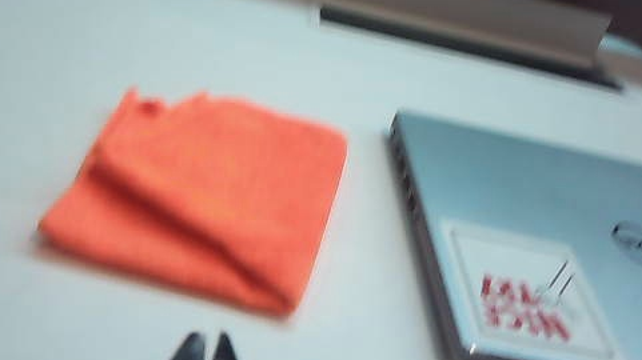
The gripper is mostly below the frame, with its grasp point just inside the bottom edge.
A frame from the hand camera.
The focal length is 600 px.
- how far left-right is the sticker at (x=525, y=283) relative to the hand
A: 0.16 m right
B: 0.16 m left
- A
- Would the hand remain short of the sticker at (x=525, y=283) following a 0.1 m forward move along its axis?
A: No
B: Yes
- B
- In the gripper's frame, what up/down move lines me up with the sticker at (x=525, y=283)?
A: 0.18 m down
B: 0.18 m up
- A
